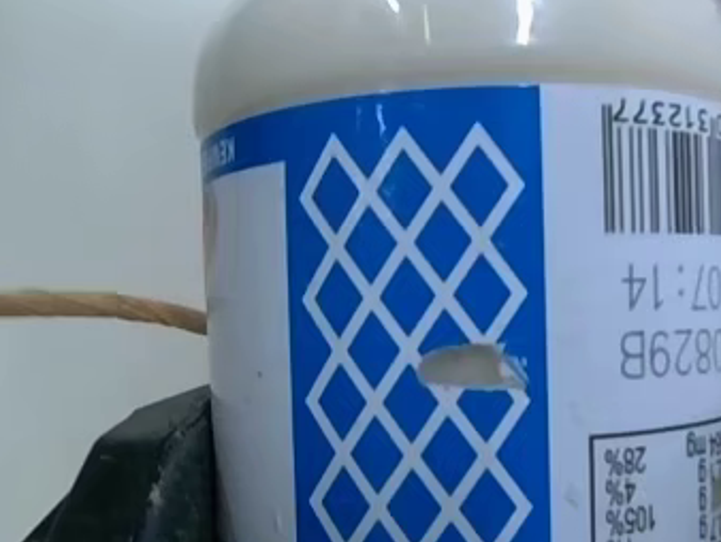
> Guess how far the point at (532,48) is from the lens.
Options: 0.069 m | 0.100 m | 0.144 m
0.069 m
> Say the depth of the point at (389,116).
Options: 0.071 m | 0.035 m | 0.017 m | 0.142 m
0.071 m
> the depth at the point at (463,342)?
Options: 0.017 m | 0.034 m | 0.068 m
0.068 m
> How much distance separates the camera from the point at (333,11)?
Options: 0.074 m | 0.125 m
0.074 m
